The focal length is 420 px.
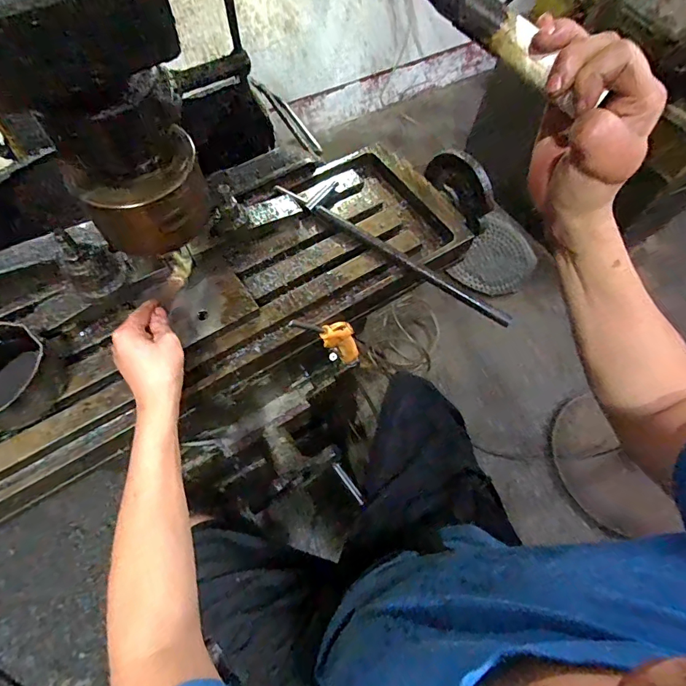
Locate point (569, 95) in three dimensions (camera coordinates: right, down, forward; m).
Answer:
(0.140, -0.154, 0.265)

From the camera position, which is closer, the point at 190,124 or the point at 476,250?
the point at 190,124

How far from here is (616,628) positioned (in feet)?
0.73

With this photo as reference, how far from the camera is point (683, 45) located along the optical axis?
894 mm

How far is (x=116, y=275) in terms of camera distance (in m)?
0.49

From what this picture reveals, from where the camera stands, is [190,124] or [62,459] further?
[190,124]

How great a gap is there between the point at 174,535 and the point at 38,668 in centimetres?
120.3

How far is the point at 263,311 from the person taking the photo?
1.815 feet

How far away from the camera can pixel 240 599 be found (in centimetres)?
57.1

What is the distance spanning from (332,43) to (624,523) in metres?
2.00

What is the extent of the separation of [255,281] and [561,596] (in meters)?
0.46

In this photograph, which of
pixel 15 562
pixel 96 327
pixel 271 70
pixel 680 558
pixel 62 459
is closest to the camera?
pixel 680 558

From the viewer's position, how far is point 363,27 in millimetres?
1713

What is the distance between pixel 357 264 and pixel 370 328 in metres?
0.93

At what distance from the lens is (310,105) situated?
6.199 feet

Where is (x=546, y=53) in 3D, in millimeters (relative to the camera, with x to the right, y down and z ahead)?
(125, -179, 263)

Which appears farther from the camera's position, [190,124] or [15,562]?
[15,562]

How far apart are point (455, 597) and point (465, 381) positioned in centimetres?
132.5

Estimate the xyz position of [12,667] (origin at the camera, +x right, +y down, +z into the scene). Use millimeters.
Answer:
(-844, 827, 1063)

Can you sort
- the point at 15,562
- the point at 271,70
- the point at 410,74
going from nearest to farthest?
1. the point at 15,562
2. the point at 271,70
3. the point at 410,74

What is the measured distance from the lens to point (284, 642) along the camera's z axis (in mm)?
550

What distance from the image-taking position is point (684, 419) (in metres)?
0.34

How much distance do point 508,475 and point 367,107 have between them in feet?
5.79
